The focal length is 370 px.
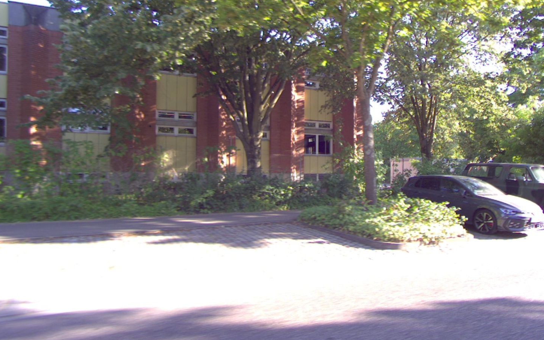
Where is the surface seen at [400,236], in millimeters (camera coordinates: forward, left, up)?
(7791, -2746, -1366)

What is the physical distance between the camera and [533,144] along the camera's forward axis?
79.4 feet

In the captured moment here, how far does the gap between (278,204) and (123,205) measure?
526 centimetres

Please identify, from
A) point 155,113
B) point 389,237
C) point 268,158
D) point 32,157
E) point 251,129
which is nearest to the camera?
point 389,237

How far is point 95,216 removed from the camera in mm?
10646

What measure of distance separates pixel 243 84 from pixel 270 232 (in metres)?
10.8

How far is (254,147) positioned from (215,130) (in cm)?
563

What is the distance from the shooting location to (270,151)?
80.8ft

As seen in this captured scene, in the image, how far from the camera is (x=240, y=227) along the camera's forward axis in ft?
31.0

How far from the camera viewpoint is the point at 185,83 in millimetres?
23167

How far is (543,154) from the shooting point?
23.7 metres

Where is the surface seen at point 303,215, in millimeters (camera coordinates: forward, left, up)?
(10719, -915, -1280)

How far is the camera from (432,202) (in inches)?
364

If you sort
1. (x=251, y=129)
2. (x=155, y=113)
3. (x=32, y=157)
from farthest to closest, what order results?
(x=155, y=113) → (x=251, y=129) → (x=32, y=157)

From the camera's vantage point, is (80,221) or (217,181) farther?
(217,181)

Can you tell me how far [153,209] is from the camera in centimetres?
1190

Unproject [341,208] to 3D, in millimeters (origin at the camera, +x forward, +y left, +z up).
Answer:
(9660, -1835, -975)

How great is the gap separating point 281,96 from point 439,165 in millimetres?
11027

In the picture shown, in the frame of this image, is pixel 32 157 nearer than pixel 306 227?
No

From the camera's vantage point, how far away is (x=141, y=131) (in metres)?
21.9

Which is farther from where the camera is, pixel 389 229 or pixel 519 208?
pixel 519 208

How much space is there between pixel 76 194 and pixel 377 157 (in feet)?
38.8

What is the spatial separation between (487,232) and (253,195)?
7664mm
